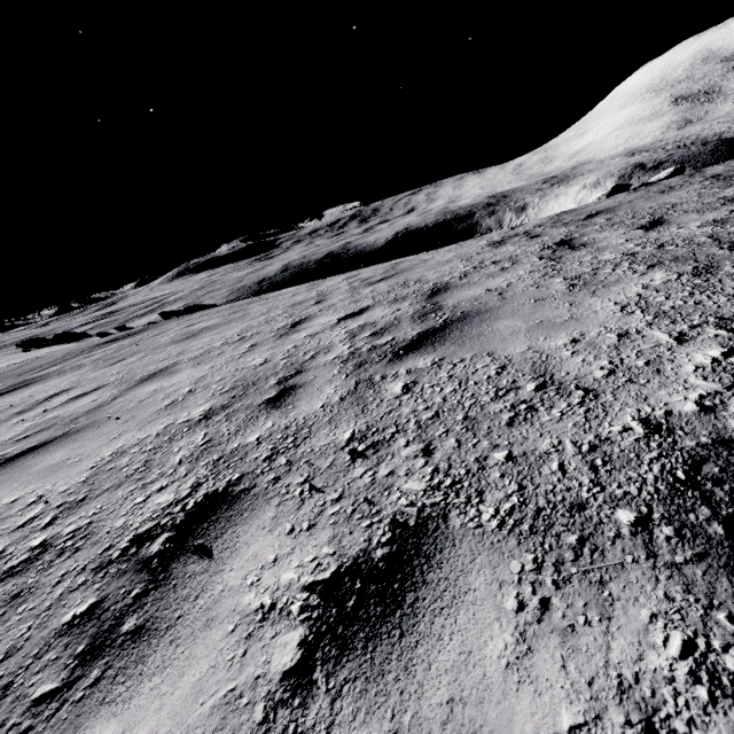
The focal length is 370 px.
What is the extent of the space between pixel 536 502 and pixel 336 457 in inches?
40.2

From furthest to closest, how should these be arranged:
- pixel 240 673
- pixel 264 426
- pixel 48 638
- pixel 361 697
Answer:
1. pixel 264 426
2. pixel 48 638
3. pixel 240 673
4. pixel 361 697

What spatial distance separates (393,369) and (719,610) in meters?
2.15

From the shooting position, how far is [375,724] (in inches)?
35.5

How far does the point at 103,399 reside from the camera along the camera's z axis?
471cm

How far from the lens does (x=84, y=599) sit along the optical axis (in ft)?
5.15

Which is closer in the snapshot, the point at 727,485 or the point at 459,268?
the point at 727,485

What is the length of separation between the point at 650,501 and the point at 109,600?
82.9 inches

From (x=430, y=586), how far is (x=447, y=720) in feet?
1.11

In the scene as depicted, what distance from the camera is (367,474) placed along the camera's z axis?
1.79 metres

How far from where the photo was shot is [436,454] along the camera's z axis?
69.9 inches

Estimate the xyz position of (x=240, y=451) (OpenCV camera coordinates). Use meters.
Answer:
(-0.82, 0.55, 2.38)

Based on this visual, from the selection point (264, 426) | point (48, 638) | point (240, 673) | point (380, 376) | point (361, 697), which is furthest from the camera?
point (380, 376)

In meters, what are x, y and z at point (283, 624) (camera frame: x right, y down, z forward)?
(-0.27, 0.85, 1.21)

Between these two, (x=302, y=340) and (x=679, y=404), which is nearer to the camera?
(x=679, y=404)

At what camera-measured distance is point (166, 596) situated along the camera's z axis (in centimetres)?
145

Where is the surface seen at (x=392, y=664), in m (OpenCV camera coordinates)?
(0.07, 0.82, 1.01)

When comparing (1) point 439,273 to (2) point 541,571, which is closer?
(2) point 541,571

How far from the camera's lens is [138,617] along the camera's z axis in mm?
1400

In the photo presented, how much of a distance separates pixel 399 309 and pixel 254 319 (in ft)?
12.1

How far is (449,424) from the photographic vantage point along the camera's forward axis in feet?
6.48

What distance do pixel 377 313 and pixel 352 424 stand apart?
2659 mm

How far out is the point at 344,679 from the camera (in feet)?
3.31
